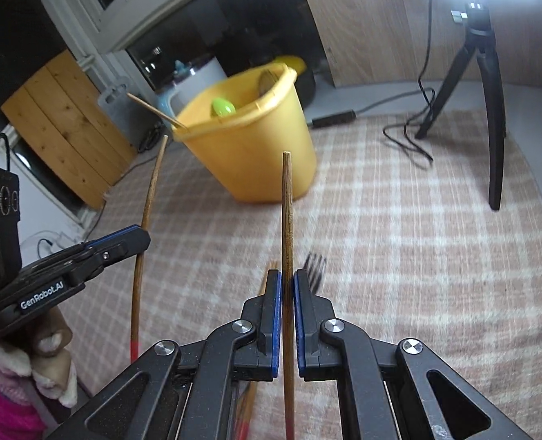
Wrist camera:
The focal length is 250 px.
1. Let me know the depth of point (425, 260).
Approximately 20.1 cm
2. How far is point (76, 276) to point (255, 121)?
Approximately 18.9 cm
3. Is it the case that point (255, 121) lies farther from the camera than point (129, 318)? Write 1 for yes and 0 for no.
0
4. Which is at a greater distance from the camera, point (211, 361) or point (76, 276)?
Point (76, 276)
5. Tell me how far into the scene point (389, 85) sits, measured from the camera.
Approximately 39.1 cm
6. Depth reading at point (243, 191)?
Approximately 32.2 cm
